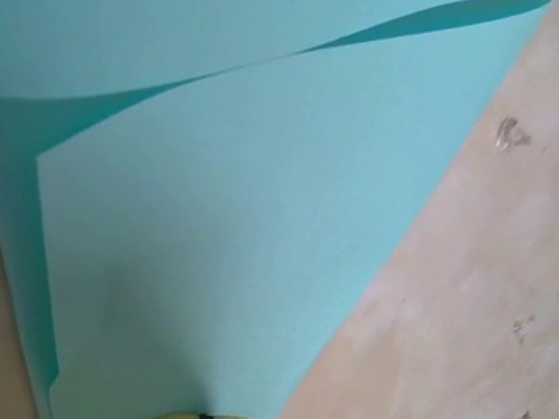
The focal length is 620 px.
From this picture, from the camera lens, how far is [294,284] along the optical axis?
95mm

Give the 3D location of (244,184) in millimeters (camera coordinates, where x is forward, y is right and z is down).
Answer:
(82, -5, -3)

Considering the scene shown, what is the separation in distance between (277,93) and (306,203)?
0.02m

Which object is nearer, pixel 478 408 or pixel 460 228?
pixel 460 228

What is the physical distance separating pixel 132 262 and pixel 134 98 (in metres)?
0.02

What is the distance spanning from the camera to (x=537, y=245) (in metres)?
0.14

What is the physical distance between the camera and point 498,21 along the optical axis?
0.11m

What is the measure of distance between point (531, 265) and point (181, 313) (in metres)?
0.09

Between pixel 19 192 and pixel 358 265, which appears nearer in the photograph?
pixel 19 192

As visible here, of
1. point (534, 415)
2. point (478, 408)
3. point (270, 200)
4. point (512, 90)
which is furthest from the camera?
point (534, 415)

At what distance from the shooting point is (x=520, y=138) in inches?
4.87

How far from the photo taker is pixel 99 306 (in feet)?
0.24

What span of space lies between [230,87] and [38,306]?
3.5 cm

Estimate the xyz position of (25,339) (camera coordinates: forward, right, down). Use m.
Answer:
(0.069, -0.030, 0.015)

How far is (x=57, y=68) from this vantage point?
0.06 metres

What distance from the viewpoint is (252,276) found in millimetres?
89

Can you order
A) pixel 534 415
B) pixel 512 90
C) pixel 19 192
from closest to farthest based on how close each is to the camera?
pixel 19 192
pixel 512 90
pixel 534 415

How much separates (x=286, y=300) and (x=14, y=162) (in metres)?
0.05

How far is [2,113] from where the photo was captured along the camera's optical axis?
59mm

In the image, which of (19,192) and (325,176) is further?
(325,176)

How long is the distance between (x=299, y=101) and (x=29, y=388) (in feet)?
0.17

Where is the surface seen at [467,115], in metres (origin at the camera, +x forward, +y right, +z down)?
(0.109, 0.031, -0.016)

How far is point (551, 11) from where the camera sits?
116 mm
